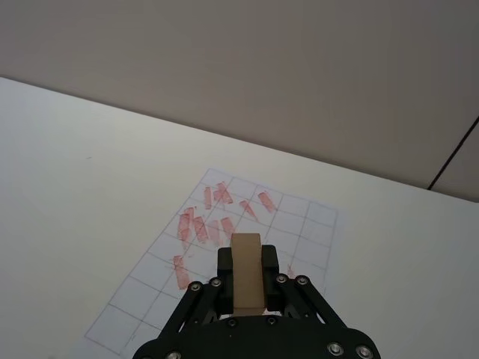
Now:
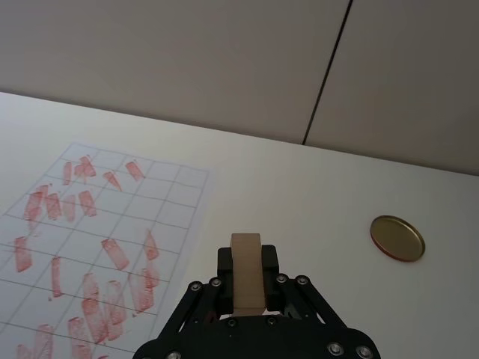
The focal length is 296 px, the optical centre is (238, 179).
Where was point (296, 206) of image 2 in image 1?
[432, 259]
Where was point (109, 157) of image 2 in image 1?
[243, 186]
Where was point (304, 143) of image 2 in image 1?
[430, 188]
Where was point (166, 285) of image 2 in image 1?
hidden
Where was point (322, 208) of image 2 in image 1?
[461, 264]
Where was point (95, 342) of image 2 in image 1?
out of view
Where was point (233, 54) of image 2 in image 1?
[374, 97]
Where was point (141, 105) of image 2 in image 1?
[266, 135]
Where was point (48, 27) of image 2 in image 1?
[200, 63]
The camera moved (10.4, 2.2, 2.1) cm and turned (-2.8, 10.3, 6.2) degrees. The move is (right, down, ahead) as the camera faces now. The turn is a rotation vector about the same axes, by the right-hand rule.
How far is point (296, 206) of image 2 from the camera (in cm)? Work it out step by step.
Same point in image 1: (432, 259)
Lens distortion: small
With the camera's turn undone = (432, 259) rotated by (2.8, -10.3, -6.2) degrees = (368, 221)
Parallax in x = 368 - 296 = 72 px
Pixels from centre = 368 - 238 = 130 px
Depth = (focal length * move right - pixels from centre * move ahead) / parallax = (296 * 10.4 - 130 * 2.1) / 72 = (3078.4 - 273) / 72 = 2805.4 / 72 = 39.0 cm
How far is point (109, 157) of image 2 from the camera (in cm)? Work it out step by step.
Same point in image 1: (243, 186)
Lens distortion: small
With the camera's turn undone = (243, 186) rotated by (2.8, -10.3, -6.2) degrees = (189, 174)
Parallax in x = 189 - 109 = 80 px
Pixels from centre = 189 - 238 = -49 px
Depth = (focal length * move right - pixels from centre * move ahead) / parallax = (296 * 10.4 - (-49) * 2.1) / 80 = (3078.4 - (-102.9)) / 80 = 3181.3 / 80 = 39.8 cm
